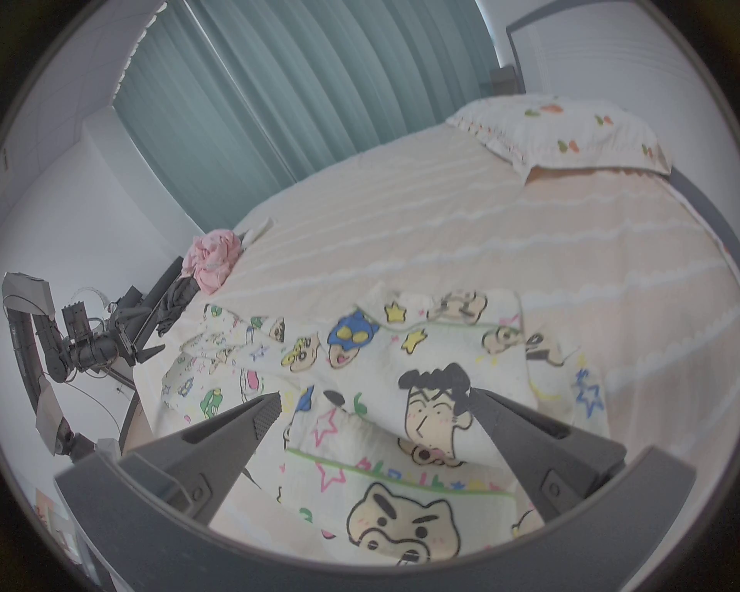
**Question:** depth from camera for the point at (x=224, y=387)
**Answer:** 210 mm

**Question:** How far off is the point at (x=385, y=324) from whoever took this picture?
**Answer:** 185 mm

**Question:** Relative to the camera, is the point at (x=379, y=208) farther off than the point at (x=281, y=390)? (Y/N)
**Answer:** Y

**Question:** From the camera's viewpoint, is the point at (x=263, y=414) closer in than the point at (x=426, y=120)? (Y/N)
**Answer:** Y

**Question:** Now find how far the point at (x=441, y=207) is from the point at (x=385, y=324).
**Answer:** 212 mm

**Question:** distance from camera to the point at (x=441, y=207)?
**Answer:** 281 mm

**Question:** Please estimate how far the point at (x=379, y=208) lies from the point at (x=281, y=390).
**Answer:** 343 mm

